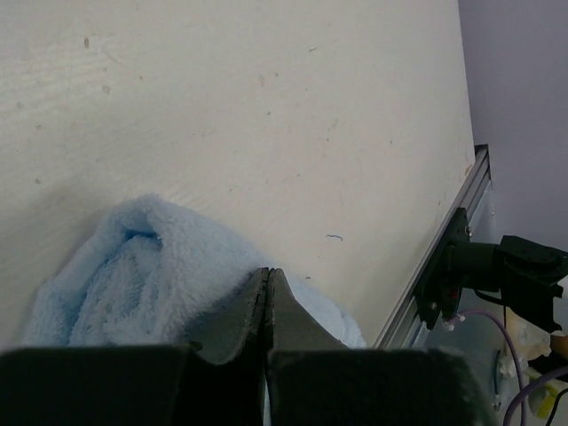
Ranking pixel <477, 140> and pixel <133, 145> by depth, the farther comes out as pixel <477, 140>.
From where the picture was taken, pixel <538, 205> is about 66 centimetres away.
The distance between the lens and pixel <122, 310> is 13 centimetres.
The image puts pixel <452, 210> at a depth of 51 centimetres.
